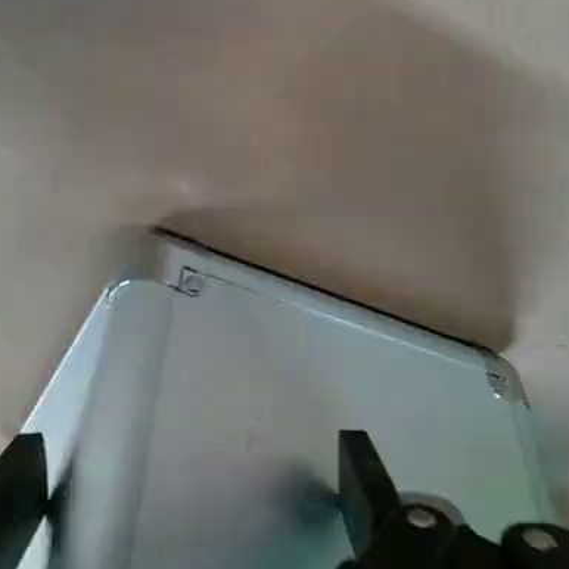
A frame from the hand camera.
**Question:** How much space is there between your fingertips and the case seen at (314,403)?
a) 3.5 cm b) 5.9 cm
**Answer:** a)

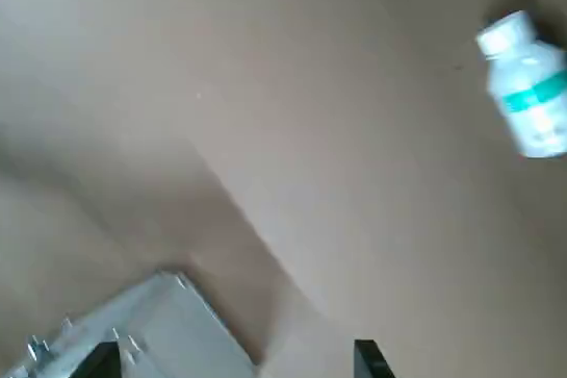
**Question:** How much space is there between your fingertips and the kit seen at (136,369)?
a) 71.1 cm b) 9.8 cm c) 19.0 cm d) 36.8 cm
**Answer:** c)

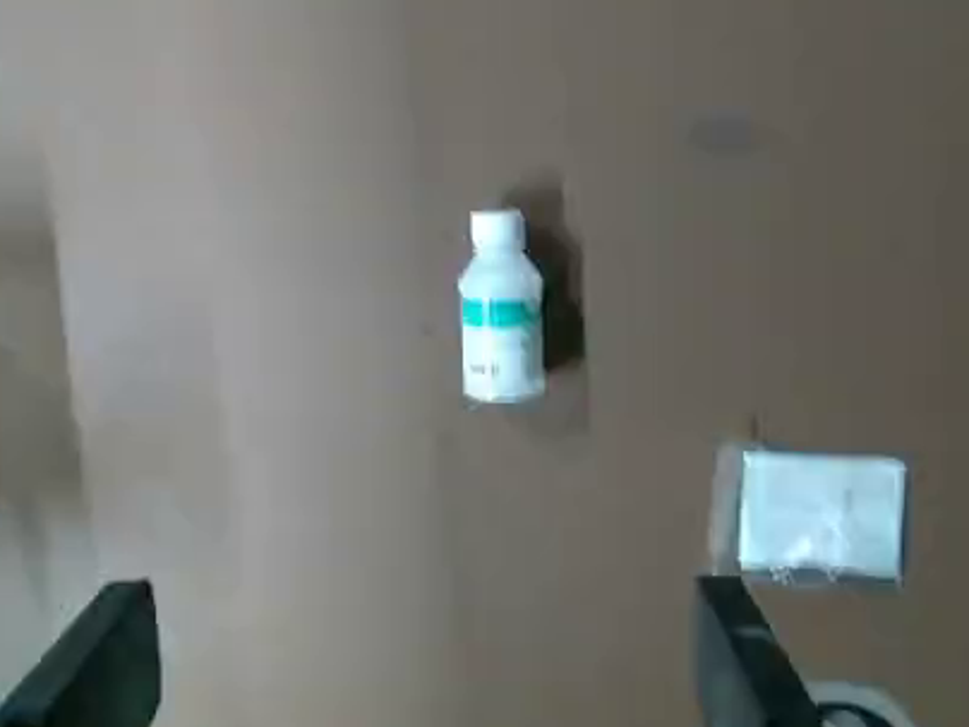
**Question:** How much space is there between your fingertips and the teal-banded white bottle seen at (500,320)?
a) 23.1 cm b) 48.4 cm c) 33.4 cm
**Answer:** c)

